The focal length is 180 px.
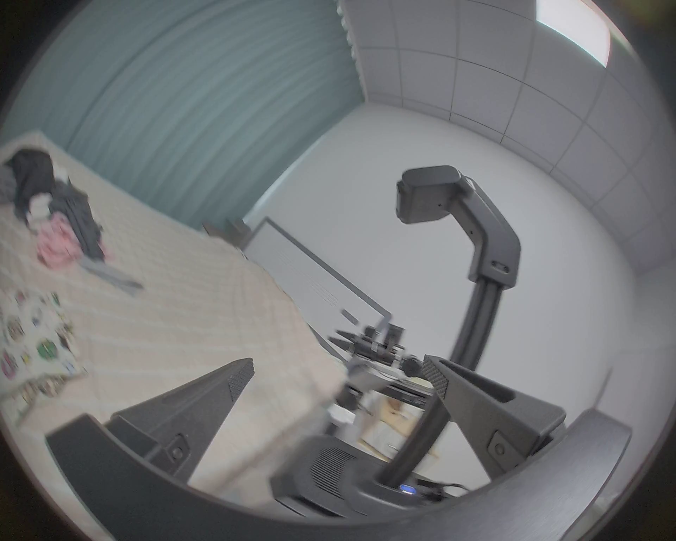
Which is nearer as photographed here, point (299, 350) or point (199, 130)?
point (299, 350)

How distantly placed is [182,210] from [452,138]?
2715 mm

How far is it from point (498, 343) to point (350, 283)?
109.8 centimetres

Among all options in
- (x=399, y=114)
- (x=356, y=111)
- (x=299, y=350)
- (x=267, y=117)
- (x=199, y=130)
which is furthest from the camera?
(x=356, y=111)

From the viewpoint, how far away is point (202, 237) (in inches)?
47.48

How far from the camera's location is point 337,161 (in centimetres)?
170.5

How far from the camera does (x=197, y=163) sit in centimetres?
113.5

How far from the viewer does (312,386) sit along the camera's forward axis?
0.68 m

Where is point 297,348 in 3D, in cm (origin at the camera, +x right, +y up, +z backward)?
(-19.7, -38.3, -84.4)

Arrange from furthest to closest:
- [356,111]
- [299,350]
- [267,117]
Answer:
1. [356,111]
2. [267,117]
3. [299,350]

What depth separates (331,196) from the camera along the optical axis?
158.1 cm

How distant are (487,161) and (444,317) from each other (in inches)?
61.33

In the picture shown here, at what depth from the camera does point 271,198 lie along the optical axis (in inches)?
71.13

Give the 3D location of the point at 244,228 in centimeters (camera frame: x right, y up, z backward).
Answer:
(-96.0, 44.0, -174.5)

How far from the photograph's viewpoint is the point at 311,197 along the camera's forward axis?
1.64 metres

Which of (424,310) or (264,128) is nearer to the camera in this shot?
(424,310)

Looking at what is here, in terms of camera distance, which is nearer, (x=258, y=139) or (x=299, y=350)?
(x=299, y=350)

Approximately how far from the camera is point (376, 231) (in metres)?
1.36

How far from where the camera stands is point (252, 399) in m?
0.42

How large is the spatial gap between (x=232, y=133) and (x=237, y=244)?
1.04m

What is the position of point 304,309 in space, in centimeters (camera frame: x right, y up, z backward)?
(-23.9, -28.1, -130.3)

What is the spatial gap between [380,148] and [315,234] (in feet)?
3.72

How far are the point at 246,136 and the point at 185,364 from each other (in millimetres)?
1779
